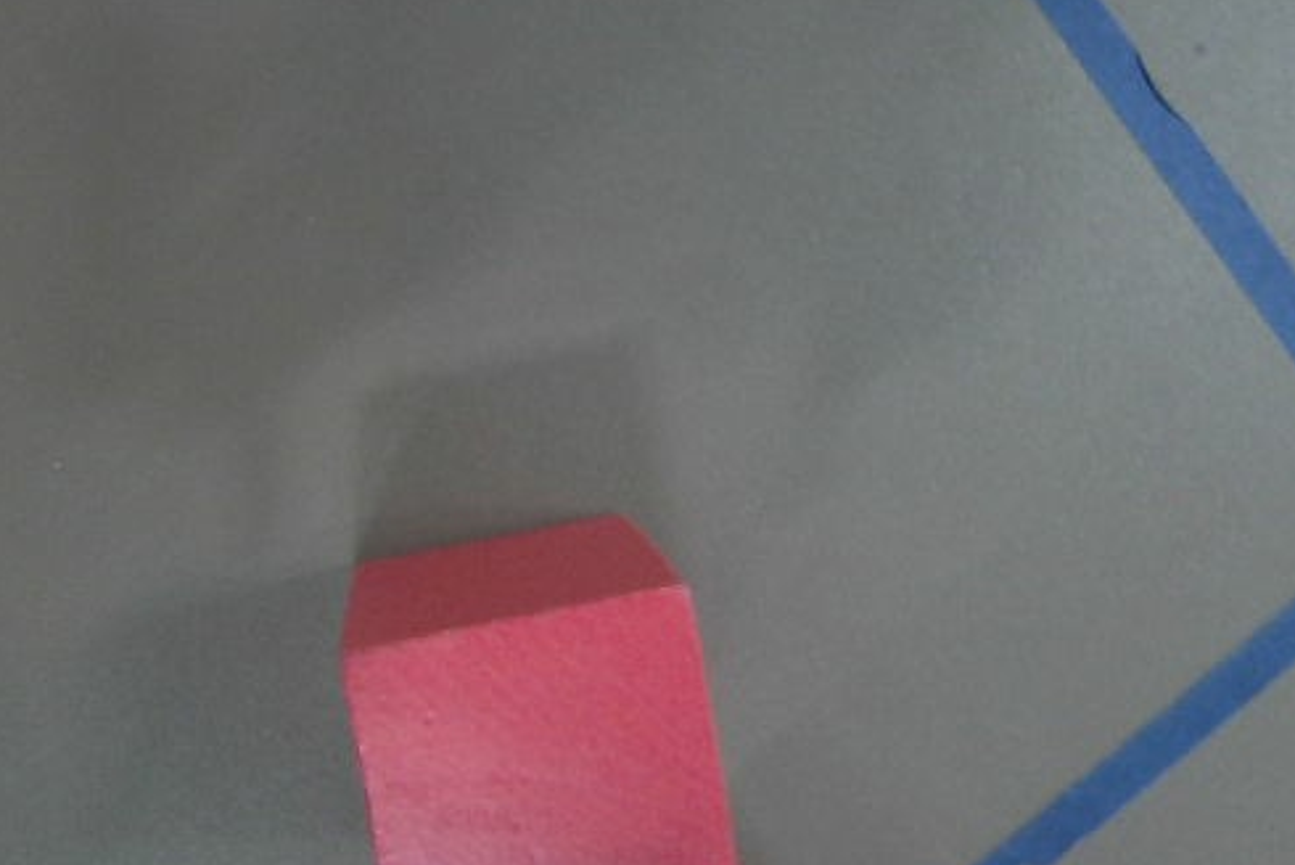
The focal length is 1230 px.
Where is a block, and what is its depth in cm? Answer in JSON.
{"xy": [524, 670], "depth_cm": 16.6}
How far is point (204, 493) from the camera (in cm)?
21.6
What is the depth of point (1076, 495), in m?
0.23
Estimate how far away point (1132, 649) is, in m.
0.23
